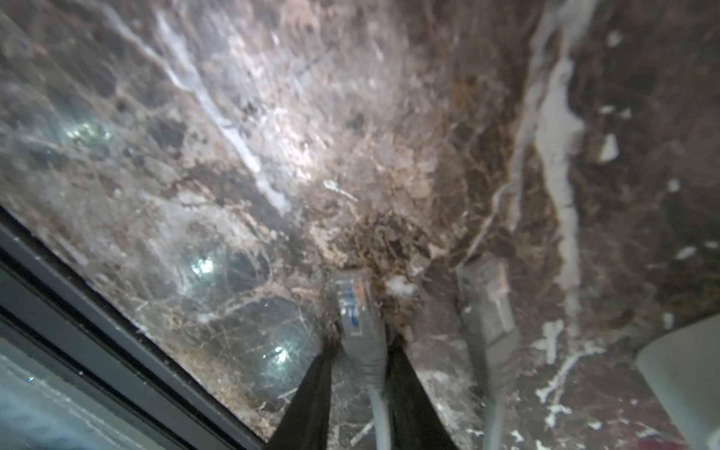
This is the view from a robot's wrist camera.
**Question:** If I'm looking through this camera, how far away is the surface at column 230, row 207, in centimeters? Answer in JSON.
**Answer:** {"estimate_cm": 7.2}

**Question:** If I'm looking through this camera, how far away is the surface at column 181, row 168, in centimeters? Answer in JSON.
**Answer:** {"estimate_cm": 6.8}

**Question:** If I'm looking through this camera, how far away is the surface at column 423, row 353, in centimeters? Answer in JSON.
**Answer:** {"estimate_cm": 9.2}

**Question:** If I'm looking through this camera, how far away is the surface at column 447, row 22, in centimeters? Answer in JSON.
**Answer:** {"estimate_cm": 4.9}

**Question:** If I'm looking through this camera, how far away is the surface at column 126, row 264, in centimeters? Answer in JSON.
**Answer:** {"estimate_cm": 8.5}

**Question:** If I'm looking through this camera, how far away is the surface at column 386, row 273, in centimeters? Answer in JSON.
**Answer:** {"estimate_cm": 7.7}

